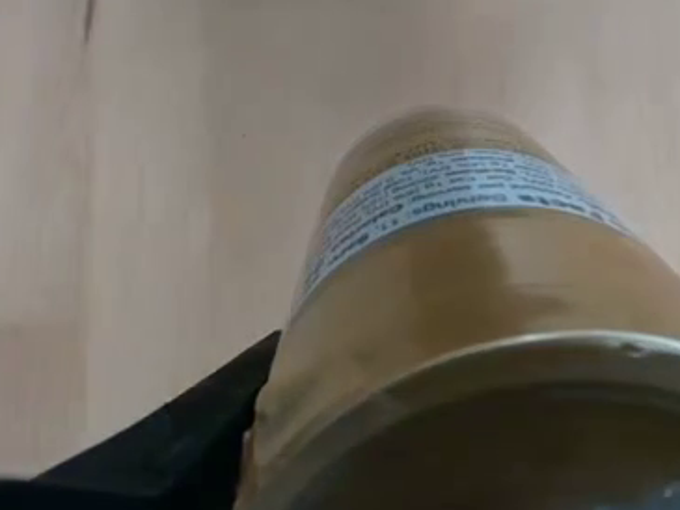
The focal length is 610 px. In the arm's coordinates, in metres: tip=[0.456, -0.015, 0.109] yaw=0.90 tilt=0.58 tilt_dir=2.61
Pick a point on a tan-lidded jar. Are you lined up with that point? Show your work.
Tan-lidded jar: pixel (531, 434)
Spot straight below the gripper: (467, 368)
Gap right in the picture ≈ 0.005 m
Gap up in the picture ≈ -0.008 m
Picture right, in the arm's axes = (cos(yaw), sin(yaw)) = (cos(0.90), sin(0.90)) = (0.622, 0.783)
Picture up, in the arm's axes = (-sin(yaw), cos(yaw)) = (-0.783, 0.622)
Move = gap right × picture right + gap up × picture up = 0.005 × (0.622, 0.783) + (-0.008) × (-0.783, 0.622) = (0.009, -0.001) m
Target = tip + move = (0.456, -0.015) + (0.009, -0.001) = (0.465, -0.016) m
Distance to move = √(0.009² + (-0.001)²) = 0.009 m
Lined up (within 0.02 m)? 0.009 < 0.02, so yes
